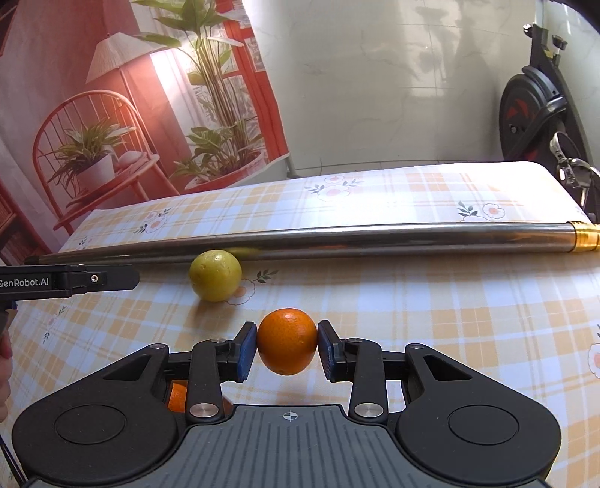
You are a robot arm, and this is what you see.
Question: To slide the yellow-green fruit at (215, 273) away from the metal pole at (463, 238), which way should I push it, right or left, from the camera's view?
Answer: Left.

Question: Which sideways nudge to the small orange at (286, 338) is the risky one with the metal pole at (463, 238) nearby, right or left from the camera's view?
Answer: Right.

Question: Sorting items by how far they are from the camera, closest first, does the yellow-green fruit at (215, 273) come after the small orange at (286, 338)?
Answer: Yes.

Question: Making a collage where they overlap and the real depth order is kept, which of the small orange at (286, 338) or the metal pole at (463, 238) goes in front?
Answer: The small orange.

